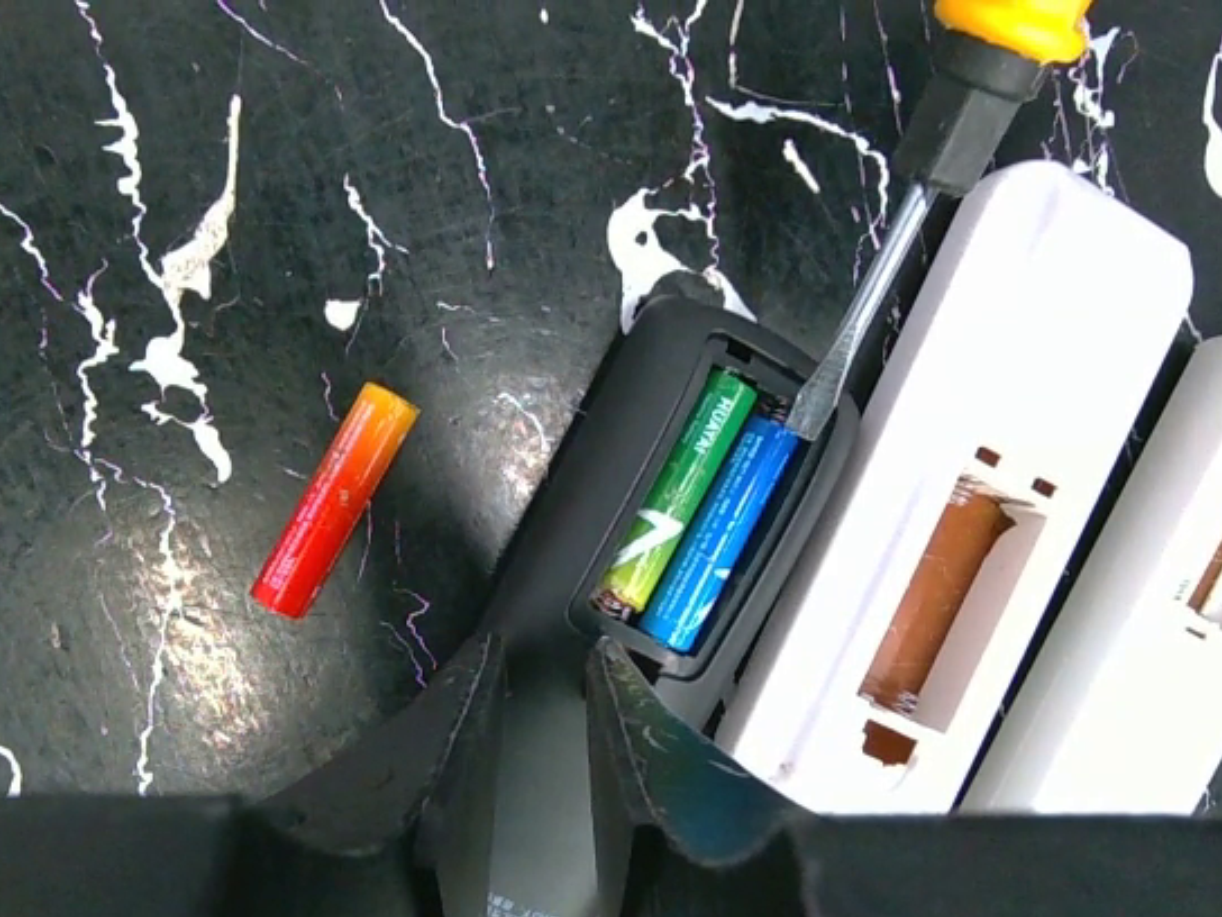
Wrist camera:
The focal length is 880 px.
Q: Counting sideways only, which of the loose red-orange battery at column 331, row 529 or the black remote sits farther from the right side of the frame?
A: the loose red-orange battery
Q: If things can only be pushed leftward in the camera's view, which of the black remote or the loose red-orange battery at column 331, row 529 should be pushed to widen the gap between them?
A: the loose red-orange battery
